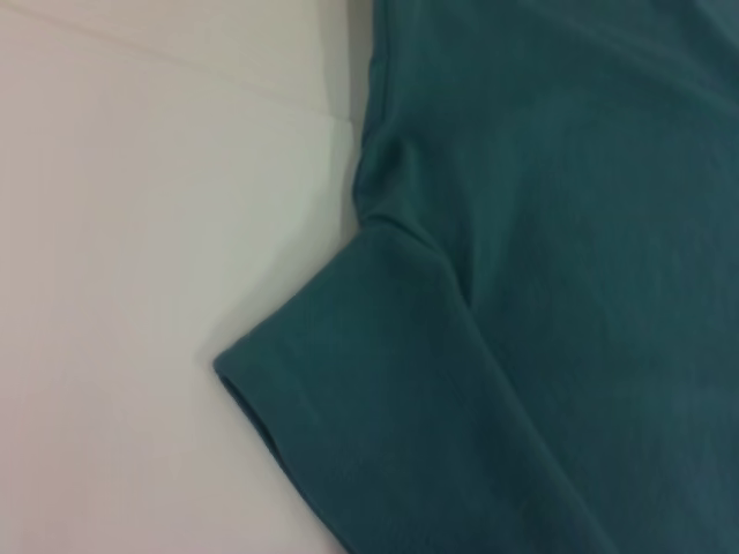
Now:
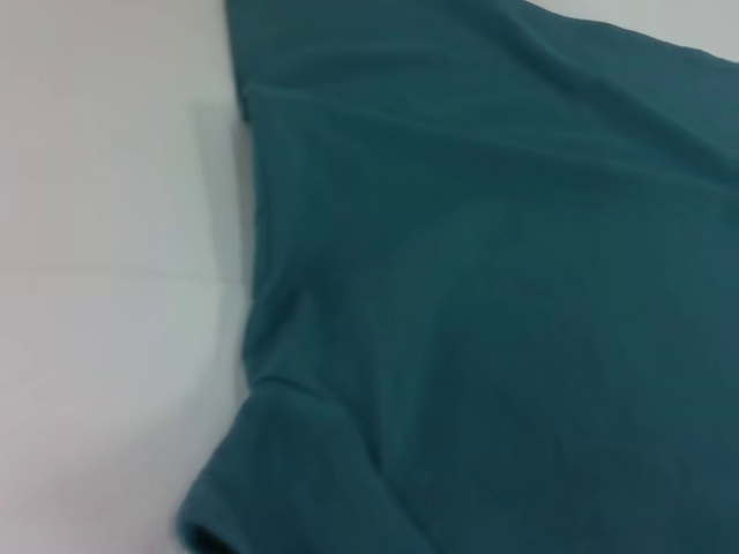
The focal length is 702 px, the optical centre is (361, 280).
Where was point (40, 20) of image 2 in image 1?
out of view
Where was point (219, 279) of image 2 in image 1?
[332, 114]
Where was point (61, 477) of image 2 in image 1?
[199, 262]
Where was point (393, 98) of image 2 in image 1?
out of view
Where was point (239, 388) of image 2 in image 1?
[348, 222]
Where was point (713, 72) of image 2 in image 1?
out of view
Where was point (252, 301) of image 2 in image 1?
[361, 141]
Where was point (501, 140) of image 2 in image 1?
[595, 31]
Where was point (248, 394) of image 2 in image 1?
[358, 229]
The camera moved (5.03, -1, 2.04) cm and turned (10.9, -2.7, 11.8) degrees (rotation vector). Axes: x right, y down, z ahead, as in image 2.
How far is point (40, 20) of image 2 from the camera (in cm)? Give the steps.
Same point in image 1: out of view, so can't triangulate
Depth ~ 37.2 cm
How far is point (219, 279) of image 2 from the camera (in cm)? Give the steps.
Same point in image 1: (332, 114)
Lens distortion: small
Corrected for the turn = (332, 114) rotated by (-10.9, 2.7, -11.8) degrees = (346, 256)
Shift in x = 346 - 219 = 127 px
Pixels from centre = 346 - 361 = -15 px
Depth = (focal length * move right - pixels from centre * move ahead) / shift = (702 * 5.03 - (-15) * 2.04) / 127 = (3531.06 - (-30.6)) / 127 = 3561.66 / 127 = 28.0 cm
